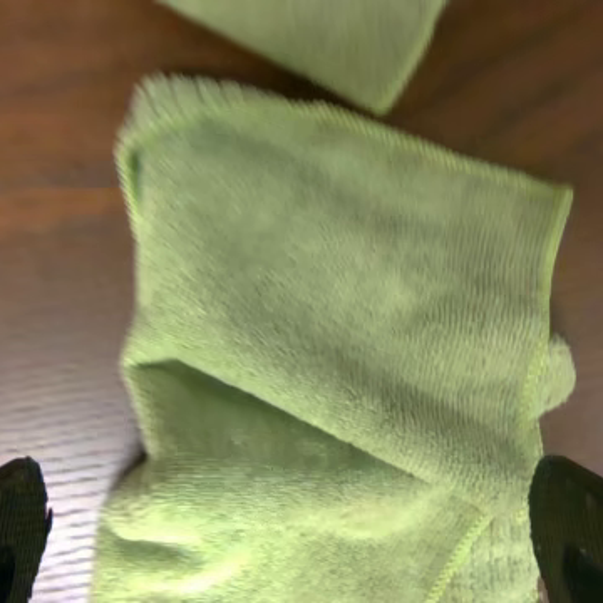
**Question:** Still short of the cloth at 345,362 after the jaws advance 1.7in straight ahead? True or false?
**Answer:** true

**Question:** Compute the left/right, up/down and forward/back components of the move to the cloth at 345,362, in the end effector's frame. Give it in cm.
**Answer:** right by 2.1cm / down by 2.2cm / forward by 8.2cm

